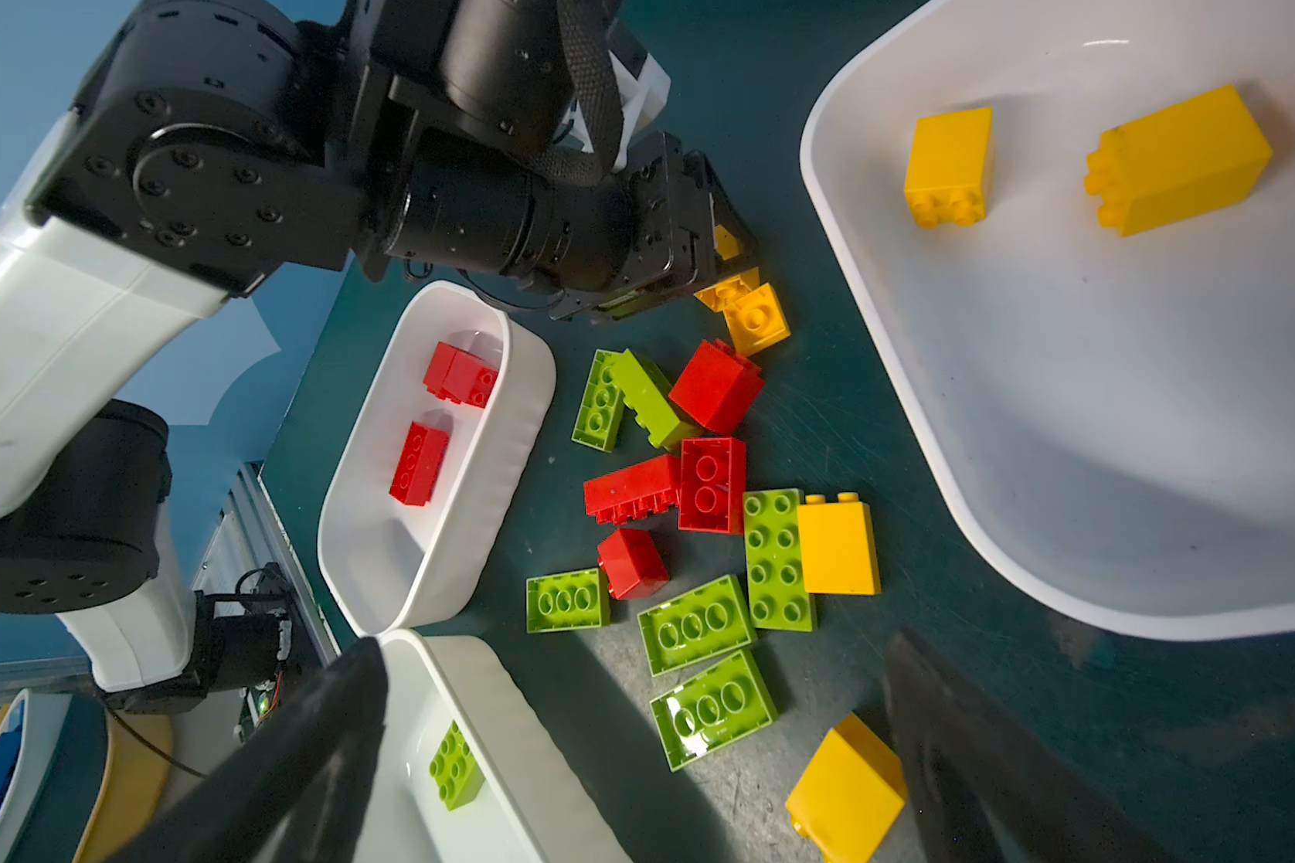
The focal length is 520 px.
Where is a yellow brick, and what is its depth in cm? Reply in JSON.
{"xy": [838, 547], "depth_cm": 24.7}
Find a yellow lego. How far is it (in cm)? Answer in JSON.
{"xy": [1178, 164], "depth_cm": 19.8}
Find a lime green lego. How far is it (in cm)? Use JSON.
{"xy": [782, 605], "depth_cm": 25.7}
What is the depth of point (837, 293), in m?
0.30
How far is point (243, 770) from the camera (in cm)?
6.2
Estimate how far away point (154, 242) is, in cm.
17.3
